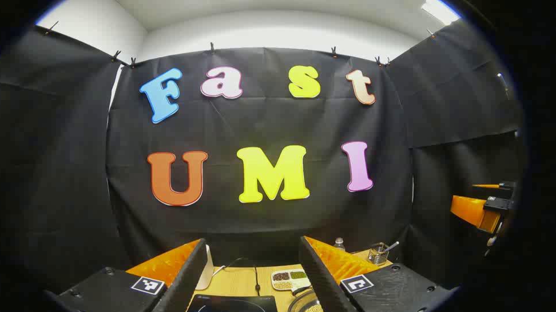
**Quick one: depth of pixel column 190, row 128 in millimeters? Just the number.**
778

**is pixel column 261, row 295 more distant from the lens than the compartment tray located at column 290, row 283
Yes or no?**
No.

**camera to pixel column 173, row 136 distance pls
Use millimeters. Just the number.**
760

**camera to pixel column 187, row 105 distance pls
Use millimeters. Just the number.**
785

**Please tell me the depth of pixel column 278, row 196 as seen from the camera. Use millimeters. Just the number.**
811

